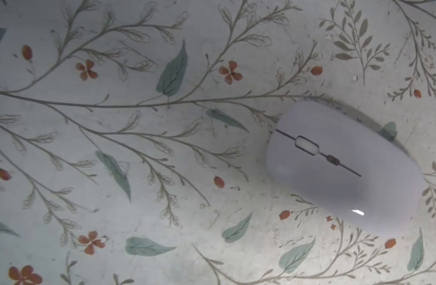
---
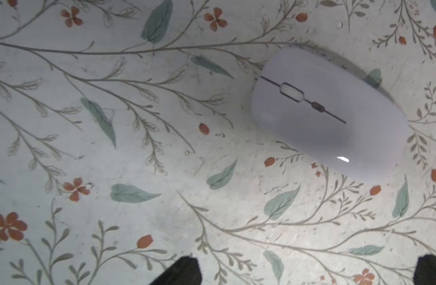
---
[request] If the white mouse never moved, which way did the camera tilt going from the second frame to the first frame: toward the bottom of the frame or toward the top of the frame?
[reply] toward the top of the frame
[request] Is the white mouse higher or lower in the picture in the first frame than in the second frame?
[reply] lower
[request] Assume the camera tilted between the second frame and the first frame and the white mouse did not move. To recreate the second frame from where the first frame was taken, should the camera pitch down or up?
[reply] down
